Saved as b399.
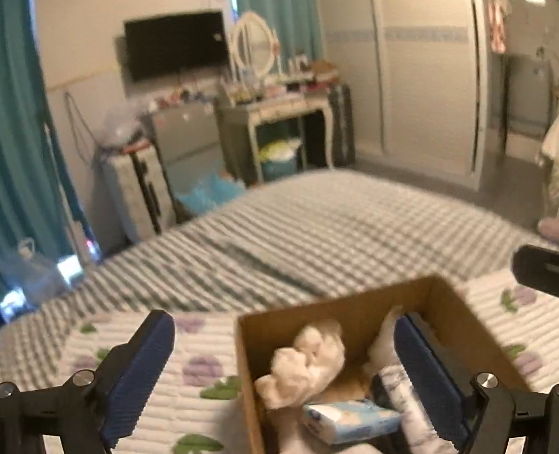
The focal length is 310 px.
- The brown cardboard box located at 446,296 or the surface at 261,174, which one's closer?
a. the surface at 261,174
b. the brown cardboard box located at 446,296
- b
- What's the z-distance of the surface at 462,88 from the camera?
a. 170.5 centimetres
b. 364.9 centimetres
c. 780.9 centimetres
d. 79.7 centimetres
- a
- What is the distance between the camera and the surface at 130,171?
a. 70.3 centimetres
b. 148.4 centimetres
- b
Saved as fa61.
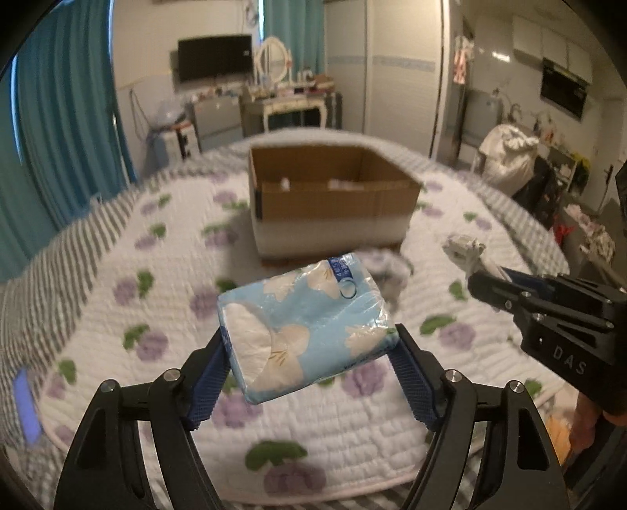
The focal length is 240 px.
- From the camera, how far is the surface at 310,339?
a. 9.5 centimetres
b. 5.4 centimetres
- a
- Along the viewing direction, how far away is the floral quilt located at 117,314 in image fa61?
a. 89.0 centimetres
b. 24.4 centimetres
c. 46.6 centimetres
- b
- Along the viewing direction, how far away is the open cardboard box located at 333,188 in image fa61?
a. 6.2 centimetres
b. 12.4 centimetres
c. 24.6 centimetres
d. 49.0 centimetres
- c
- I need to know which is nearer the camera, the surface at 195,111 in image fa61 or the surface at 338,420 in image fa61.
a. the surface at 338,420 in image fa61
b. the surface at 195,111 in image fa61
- a
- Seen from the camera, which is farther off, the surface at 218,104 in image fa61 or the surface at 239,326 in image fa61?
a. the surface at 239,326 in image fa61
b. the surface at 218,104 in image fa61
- b
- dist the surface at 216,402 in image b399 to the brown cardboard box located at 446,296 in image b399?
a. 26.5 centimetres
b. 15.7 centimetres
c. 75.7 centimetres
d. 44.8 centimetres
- a
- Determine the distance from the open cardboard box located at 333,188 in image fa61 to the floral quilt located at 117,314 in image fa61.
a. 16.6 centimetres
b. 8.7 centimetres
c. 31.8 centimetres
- c
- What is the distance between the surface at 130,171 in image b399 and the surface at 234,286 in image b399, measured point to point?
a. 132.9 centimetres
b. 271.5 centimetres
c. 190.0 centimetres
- a
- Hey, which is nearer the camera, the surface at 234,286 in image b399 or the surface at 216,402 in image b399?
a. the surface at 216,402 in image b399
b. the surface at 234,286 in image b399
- a
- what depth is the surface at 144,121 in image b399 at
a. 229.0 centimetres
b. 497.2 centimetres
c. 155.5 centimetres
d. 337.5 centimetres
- c
